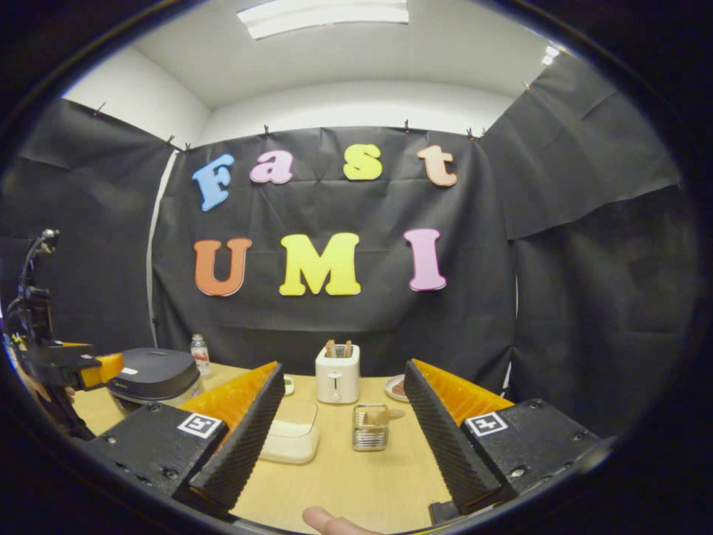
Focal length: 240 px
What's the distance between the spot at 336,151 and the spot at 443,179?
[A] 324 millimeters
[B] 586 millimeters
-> B
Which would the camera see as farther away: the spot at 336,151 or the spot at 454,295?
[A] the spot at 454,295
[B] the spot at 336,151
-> B
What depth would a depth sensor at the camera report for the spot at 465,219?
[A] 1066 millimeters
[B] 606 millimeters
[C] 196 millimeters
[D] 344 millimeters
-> A
